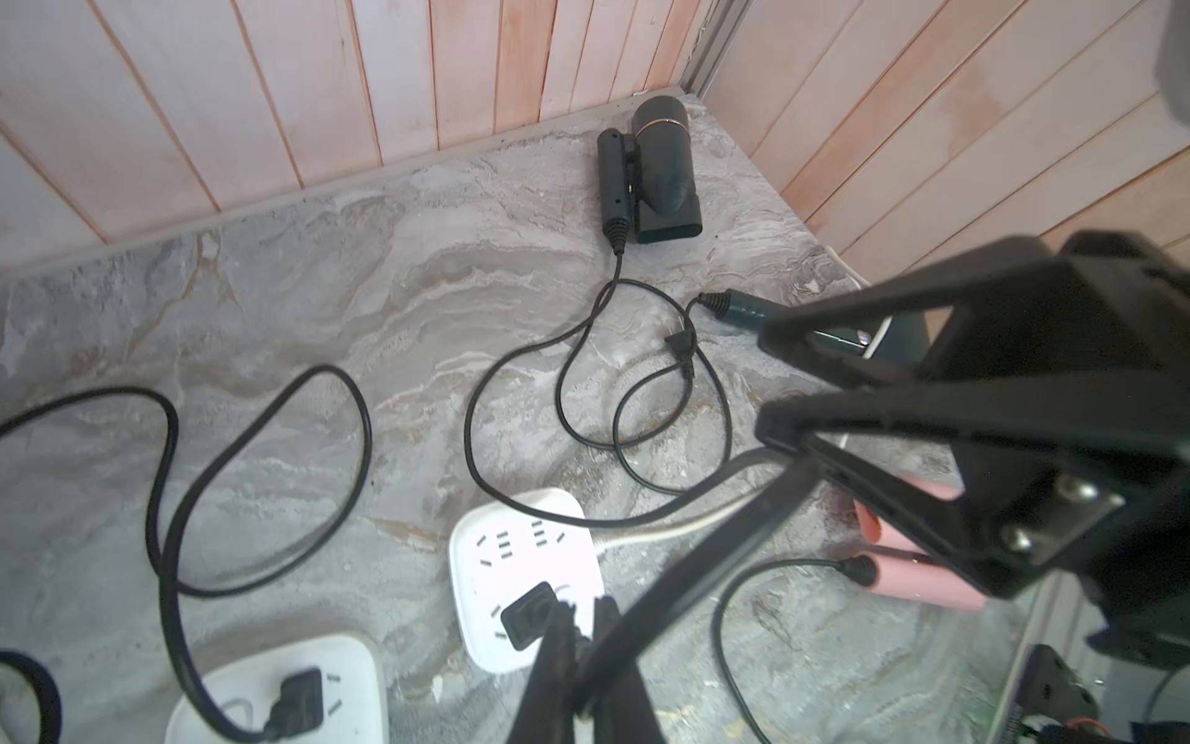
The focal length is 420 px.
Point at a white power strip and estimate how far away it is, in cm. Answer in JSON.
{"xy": [514, 551], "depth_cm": 28.0}
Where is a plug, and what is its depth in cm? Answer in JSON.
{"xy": [295, 717], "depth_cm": 20.5}
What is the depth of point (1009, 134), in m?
0.428
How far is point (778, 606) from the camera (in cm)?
35.1
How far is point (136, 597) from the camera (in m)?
0.241
